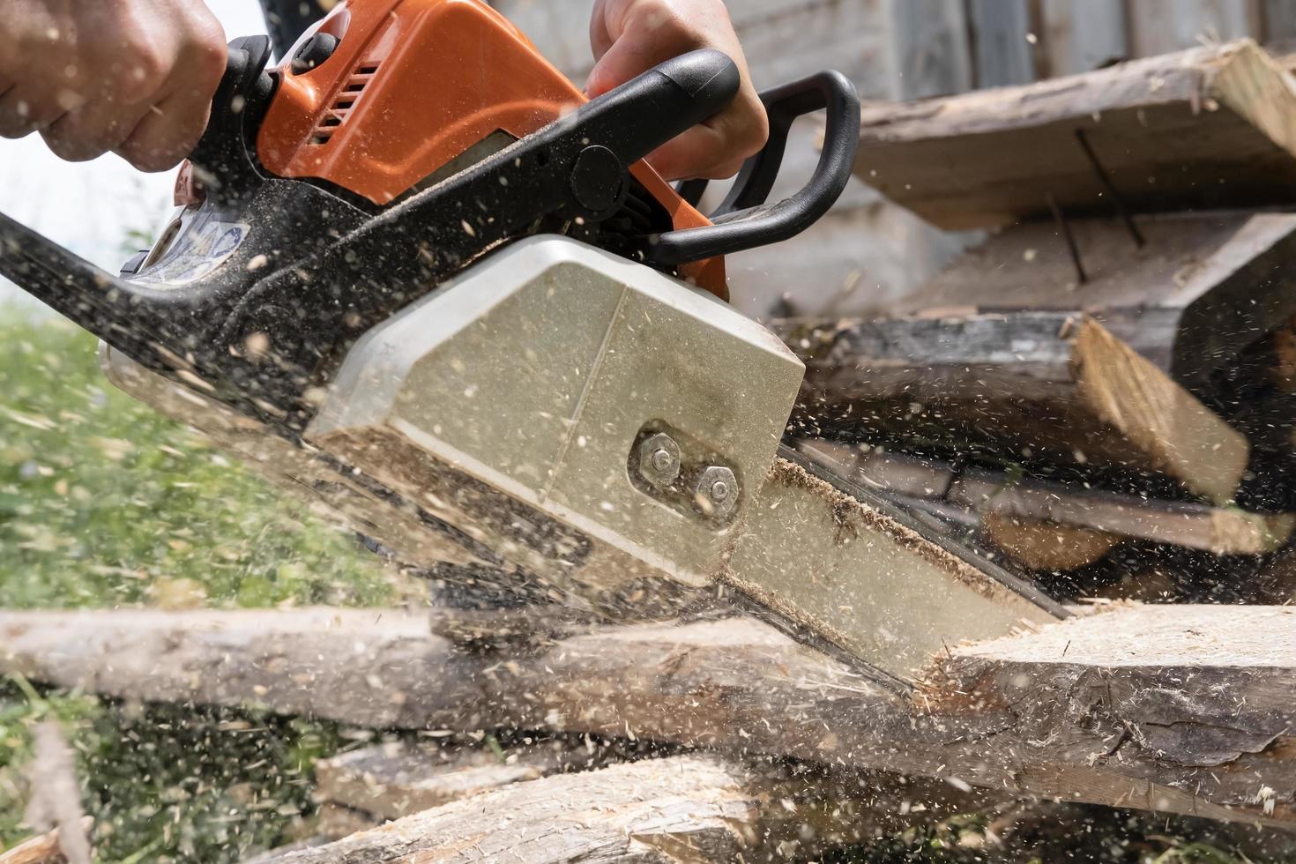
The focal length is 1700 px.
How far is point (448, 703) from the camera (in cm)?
128.2
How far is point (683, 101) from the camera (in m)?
0.897
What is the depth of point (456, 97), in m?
0.881
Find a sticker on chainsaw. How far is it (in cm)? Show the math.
Position in the image: (196, 251)
Edges: (139, 281), (247, 223)
Size in pixels = sqrt((247 - 139)^2 + (281 - 223)^2) = 123 px
Physical size: about 6.3 cm
Distance = focal length * physical size / size in pixels = 1700 * 6.3 / 123 = 87.1 cm
